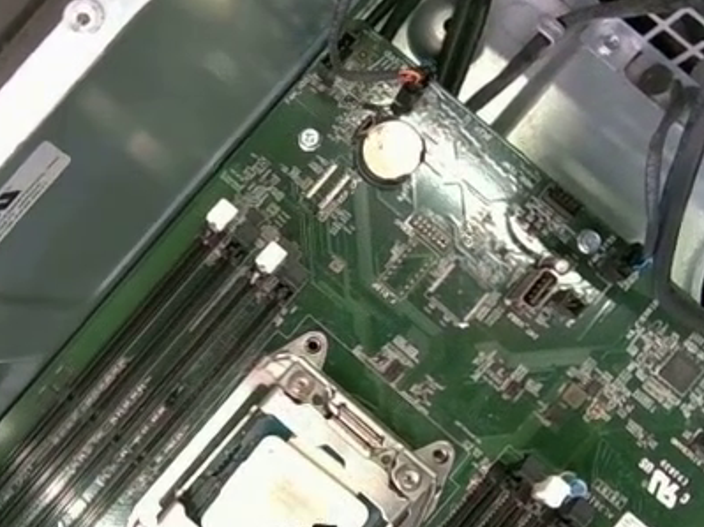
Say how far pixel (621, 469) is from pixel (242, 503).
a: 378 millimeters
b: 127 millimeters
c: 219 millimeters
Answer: b: 127 millimeters
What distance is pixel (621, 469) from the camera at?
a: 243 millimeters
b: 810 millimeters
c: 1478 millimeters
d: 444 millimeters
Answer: a: 243 millimeters
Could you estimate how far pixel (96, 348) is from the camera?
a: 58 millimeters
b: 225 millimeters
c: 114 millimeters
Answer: b: 225 millimeters
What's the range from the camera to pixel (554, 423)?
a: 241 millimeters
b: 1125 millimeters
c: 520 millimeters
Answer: a: 241 millimeters
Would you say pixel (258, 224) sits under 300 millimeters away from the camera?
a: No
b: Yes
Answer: b: Yes
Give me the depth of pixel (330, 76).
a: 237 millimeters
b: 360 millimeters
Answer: a: 237 millimeters
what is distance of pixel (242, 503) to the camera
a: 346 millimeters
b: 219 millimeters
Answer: b: 219 millimeters
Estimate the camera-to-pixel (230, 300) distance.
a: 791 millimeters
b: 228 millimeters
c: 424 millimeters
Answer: b: 228 millimeters
